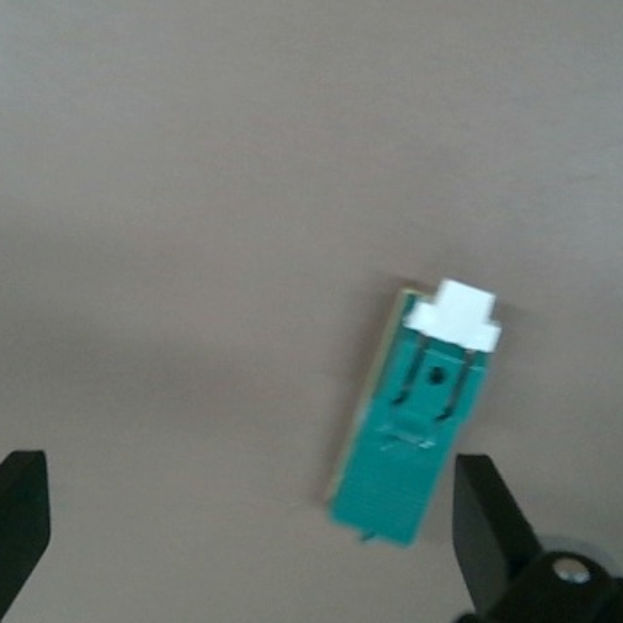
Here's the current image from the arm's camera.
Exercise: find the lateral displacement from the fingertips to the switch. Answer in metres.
Just about 0.07m right.
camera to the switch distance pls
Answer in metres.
Roughly 0.33m.
